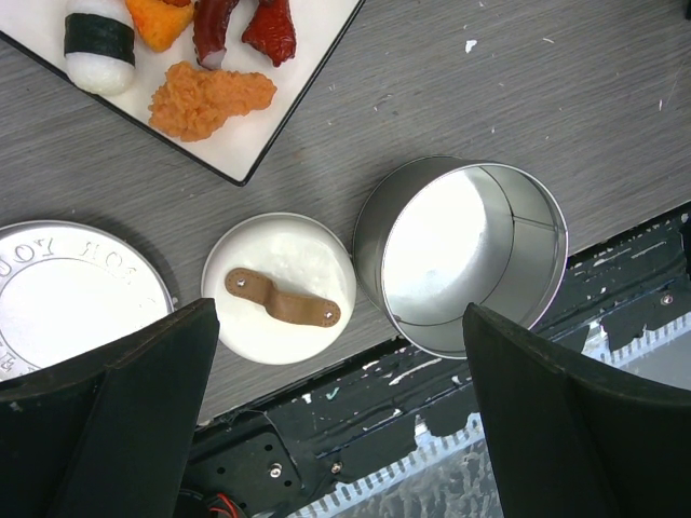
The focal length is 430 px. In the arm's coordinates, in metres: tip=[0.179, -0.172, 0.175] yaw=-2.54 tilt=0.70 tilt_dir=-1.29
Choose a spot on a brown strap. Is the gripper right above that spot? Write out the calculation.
Brown strap: at (306, 310)
Going straight down, the gripper lands at: (286, 241)
Error right in the image ≈ 0.010 m
Error up in the image ≈ -0.045 m
Image right, in the arm's axes = (cos(yaw), sin(yaw)) = (cos(-2.54), sin(-2.54)) = (-0.824, -0.566)
Image up, in the arm's axes = (-sin(yaw), cos(yaw)) = (0.566, -0.824)
Move = error right · image right + error up · image up = 0.010 · (-0.824, -0.566) + (-0.045) · (0.566, -0.824) = (-0.034, 0.031) m
Goal = tip + move = (0.179, -0.172) + (-0.034, 0.031) = (0.145, -0.141) m
Length of the move = √((-0.034)² + 0.031²) = 0.046 m
Lined up (within 0.02 m)? 0.046 ≥ 0.02, so no
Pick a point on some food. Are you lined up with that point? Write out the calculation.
Food: at (195, 101)
Going straight down, the gripper lands at: (286, 241)
Error right in the image ≈ -0.051 m
Error up in the image ≈ 0.081 m
Image right, in the arm's axes = (cos(yaw), sin(yaw)) = (cos(-2.54), sin(-2.54)) = (-0.824, -0.566)
Image up, in the arm's axes = (-sin(yaw), cos(yaw)) = (0.566, -0.824)
Move = error right · image right + error up · image up = -0.051 · (-0.824, -0.566) + 0.081 · (0.566, -0.824) = (0.088, -0.038) m
Goal = tip + move = (0.179, -0.172) + (0.088, -0.038) = (0.267, -0.210) m
Length of the move = √(0.088² + (-0.038)²) = 0.096 m
Lined up (within 0.02 m)? 0.096 ≥ 0.02, so no
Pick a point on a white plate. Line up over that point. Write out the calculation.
White plate: at (32, 22)
Going straight down, the gripper lands at: (286, 241)
Error right in the image ≈ -0.133 m
Error up in the image ≈ 0.121 m
Image right, in the arm's axes = (cos(yaw), sin(yaw)) = (cos(-2.54), sin(-2.54)) = (-0.824, -0.566)
Image up, in the arm's axes = (-sin(yaw), cos(yaw)) = (0.566, -0.824)
Move = error right · image right + error up · image up = -0.133 · (-0.824, -0.566) + 0.121 · (0.566, -0.824) = (0.178, -0.024) m
Goal = tip + move = (0.179, -0.172) + (0.178, -0.024) = (0.357, -0.196) m
Length of the move = √(0.178² + (-0.024)²) = 0.180 m
Lined up to begin with (within 0.02 m)? 0.180 ≥ 0.02, so no
